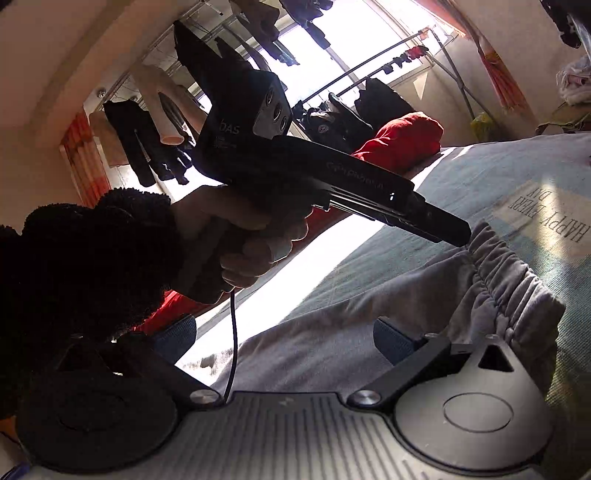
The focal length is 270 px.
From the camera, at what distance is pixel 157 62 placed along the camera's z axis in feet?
5.876

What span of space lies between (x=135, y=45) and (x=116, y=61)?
200mm

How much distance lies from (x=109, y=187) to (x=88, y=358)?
7.169 feet

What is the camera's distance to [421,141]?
77.5 centimetres

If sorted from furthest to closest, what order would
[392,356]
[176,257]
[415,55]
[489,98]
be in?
1. [415,55]
2. [489,98]
3. [176,257]
4. [392,356]

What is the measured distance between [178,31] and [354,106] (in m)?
1.579

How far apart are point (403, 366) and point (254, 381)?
0.651ft

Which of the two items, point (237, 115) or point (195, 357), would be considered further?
point (195, 357)

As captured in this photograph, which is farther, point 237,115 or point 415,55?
point 415,55

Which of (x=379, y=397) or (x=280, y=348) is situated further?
(x=280, y=348)

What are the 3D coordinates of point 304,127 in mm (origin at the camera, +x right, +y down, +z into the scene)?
(123, -845, 1685)

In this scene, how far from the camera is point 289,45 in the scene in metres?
2.168

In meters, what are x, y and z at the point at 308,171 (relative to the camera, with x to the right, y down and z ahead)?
(0.012, -0.044, 0.140)

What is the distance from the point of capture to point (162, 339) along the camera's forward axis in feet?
0.313

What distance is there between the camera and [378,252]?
1.147 feet

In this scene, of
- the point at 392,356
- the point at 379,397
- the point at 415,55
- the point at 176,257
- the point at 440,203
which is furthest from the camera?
the point at 415,55

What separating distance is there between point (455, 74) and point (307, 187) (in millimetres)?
2450

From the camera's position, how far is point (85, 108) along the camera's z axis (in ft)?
5.823

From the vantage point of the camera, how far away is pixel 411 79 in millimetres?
2033

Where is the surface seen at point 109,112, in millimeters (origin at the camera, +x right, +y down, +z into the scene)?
(-1457, -1177, 1697)

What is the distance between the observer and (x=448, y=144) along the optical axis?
6.852ft

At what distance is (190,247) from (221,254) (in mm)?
29

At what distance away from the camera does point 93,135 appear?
5.556 feet
